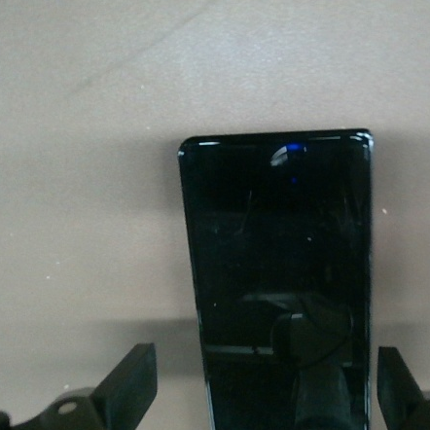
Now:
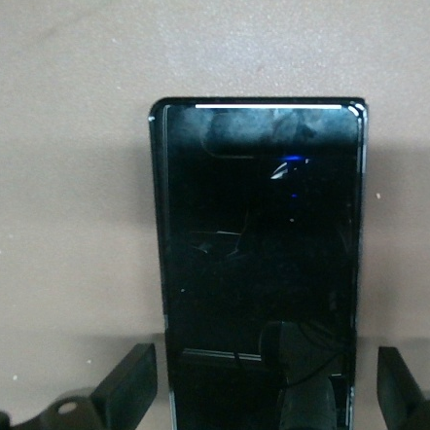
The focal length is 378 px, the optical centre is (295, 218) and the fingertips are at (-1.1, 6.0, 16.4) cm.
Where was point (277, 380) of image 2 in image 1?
[291, 371]
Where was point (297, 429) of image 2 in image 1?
[311, 419]
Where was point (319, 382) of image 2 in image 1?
[331, 372]
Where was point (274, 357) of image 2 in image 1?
[286, 350]
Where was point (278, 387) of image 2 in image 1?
[293, 376]
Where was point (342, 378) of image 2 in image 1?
[354, 368]
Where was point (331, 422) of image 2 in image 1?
[345, 410]
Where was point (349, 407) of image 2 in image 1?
[365, 392]
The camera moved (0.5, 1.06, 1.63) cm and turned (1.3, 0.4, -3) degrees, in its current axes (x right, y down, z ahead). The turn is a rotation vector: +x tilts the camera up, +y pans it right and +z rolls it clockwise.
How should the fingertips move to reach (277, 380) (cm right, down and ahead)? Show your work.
Match in image 1: (291, 371)
Lens distortion: small
Without the rotation = (291, 371) rotated by (-1.3, -0.4, 3) degrees = (280, 381)
Disparity in x = 280 - 277 = 3 px, too small to triangulate
Depth ~ 14.4 cm
Right of the camera = (x - centre x) * depth / focal length = (277 - 295) * 14.4 / 378 = -0.7 cm
Down from the camera = (y - centre y) * depth / focal length = (380 - 218) * 14.4 / 378 = 6.2 cm
Offset = (right, down, depth) - fingertips = (-0.7, 6.2, 14.4) - (-1.1, 6.0, 16.4) = (0.4, 0.2, -2.0) cm
Between the fingers? yes
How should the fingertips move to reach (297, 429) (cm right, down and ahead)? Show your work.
Match in image 1: (311, 419)
Lens distortion: small
Without the rotation = (311, 419) rotated by (-1.3, -0.4, 3) degrees = (298, 431)
Disparity in y = 431 - 429 = 2 px, too small to triangulate
Depth ~ 14.7 cm
Right of the camera = (x - centre x) * depth / focal length = (297 - 295) * 14.7 / 378 = 0.1 cm
Down from the camera = (y - centre y) * depth / focal length = (429 - 218) * 14.7 / 378 = 8.2 cm
Offset = (right, down, depth) - fingertips = (0.1, 8.2, 14.7) - (-1.1, 6.0, 16.4) = (1.2, 2.2, -1.7) cm
Between the fingers? no
